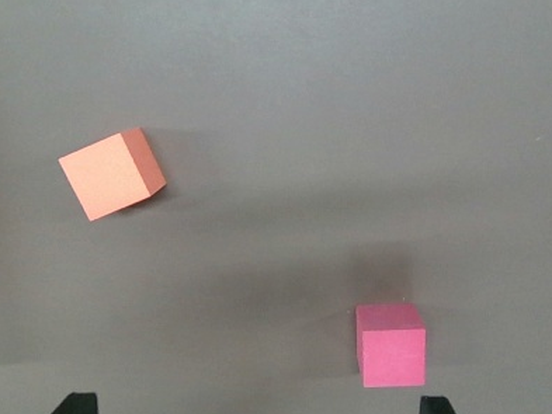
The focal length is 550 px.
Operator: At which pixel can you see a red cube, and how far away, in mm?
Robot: (391, 345), 500 millimeters
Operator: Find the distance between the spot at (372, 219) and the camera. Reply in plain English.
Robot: The spot at (372, 219) has a depth from the camera of 533 millimeters.
